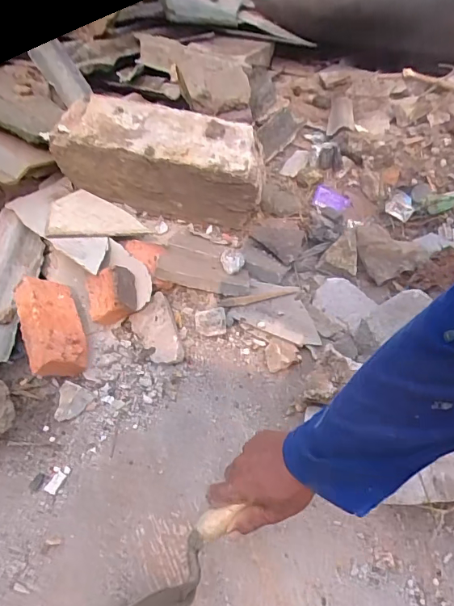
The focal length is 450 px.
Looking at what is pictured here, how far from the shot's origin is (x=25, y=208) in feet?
2.962

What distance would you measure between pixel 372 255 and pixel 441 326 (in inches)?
22.30

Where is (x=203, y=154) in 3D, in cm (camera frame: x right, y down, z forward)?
(-4.3, -28.0, 84.9)

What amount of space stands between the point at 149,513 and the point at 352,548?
0.872 ft

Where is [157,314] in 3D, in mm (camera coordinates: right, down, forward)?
(-120, 20, 771)

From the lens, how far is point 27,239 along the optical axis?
873mm

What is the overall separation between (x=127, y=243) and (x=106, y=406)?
30.8cm

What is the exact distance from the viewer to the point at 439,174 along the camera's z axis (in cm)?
100.6

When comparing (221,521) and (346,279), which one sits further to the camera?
(346,279)

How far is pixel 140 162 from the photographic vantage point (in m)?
0.858

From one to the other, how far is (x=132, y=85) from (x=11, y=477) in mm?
1057

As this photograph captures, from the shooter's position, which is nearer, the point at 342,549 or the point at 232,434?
the point at 342,549

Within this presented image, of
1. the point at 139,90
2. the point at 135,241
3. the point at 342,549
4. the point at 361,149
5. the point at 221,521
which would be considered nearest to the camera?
the point at 221,521

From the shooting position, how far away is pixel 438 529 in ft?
1.944

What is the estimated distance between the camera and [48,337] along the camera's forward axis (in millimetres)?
669

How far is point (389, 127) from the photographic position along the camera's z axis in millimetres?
1202

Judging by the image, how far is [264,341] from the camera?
0.781 meters

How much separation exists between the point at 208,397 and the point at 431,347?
17.78 inches

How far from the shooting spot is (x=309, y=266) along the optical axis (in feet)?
2.892

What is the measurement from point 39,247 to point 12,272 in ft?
0.268

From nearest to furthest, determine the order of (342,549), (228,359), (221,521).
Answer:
(221,521)
(342,549)
(228,359)

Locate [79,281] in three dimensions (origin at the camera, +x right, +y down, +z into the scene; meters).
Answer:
(-0.271, -0.039, 0.828)

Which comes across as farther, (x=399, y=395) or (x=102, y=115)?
(x=102, y=115)
